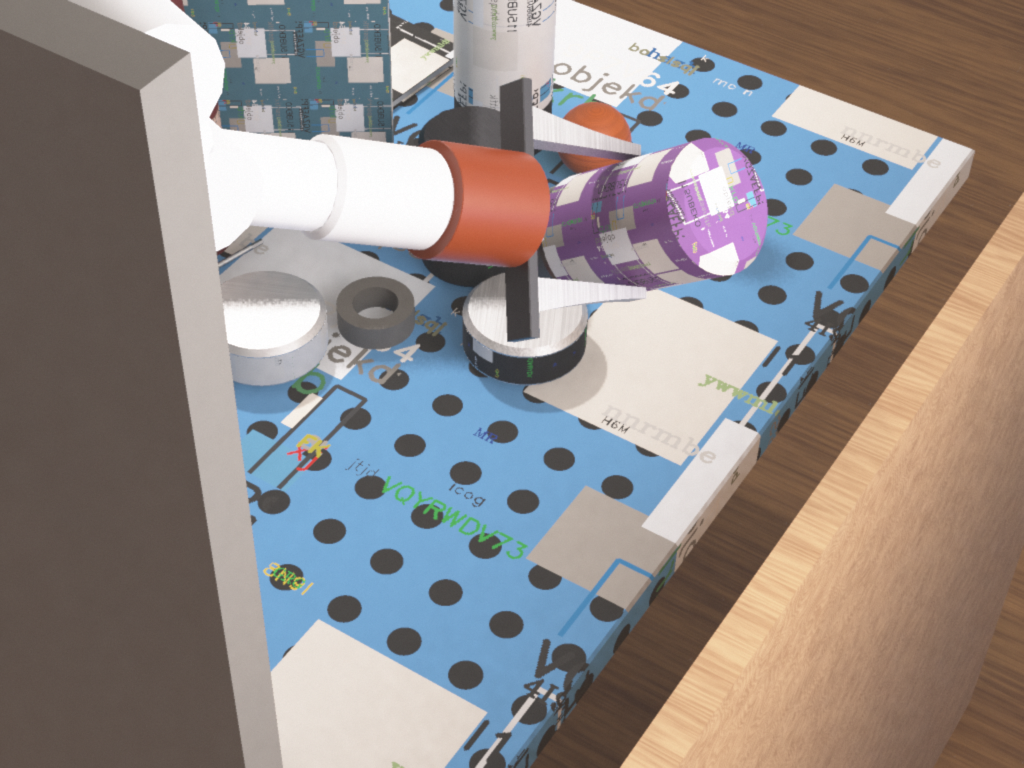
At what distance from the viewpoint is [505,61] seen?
1.325 m

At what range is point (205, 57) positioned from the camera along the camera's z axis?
66.2 centimetres

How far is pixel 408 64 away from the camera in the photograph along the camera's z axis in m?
1.463

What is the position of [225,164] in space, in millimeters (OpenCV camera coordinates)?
(-121, -93, 768)

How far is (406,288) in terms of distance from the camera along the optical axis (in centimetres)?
126.1

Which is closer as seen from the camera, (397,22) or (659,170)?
(659,170)

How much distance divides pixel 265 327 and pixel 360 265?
0.122 m

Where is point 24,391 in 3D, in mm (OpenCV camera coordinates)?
(-160, 2, 597)

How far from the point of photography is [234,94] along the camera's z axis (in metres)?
1.281

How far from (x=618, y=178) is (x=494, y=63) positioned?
42.3 cm

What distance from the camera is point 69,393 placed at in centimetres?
58.0

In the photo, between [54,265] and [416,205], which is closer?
[54,265]

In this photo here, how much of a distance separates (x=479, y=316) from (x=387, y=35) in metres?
0.208

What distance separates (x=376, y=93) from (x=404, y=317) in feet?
0.552

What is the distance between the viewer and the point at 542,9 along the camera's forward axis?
51.44 inches

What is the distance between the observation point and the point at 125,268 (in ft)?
1.695

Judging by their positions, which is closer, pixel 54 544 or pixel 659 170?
pixel 54 544
